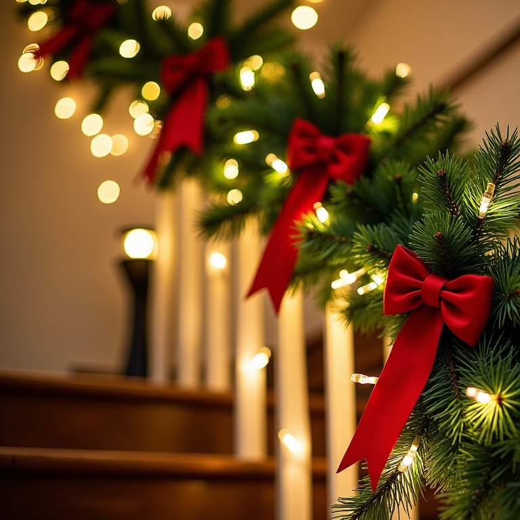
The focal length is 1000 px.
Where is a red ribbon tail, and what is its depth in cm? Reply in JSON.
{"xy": [395, 393], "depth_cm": 80.5}
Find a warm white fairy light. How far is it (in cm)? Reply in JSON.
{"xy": [409, 454], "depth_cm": 80.2}
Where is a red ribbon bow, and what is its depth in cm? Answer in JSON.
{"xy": [414, 349], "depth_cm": 81.5}
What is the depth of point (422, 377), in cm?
79.4
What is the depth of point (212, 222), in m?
1.192
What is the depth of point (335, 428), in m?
1.098
